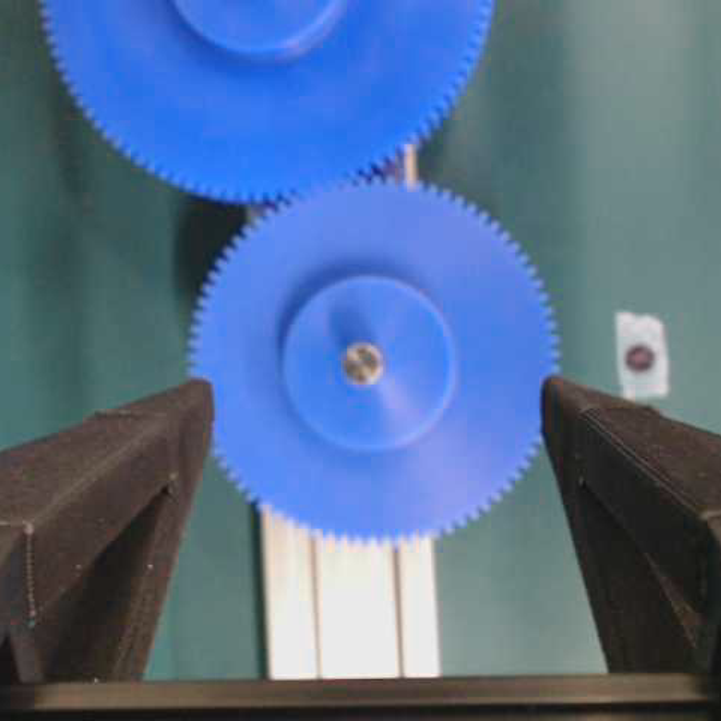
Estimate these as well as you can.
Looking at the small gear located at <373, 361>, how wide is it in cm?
12 centimeters
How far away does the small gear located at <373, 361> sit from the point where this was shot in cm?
29 centimeters
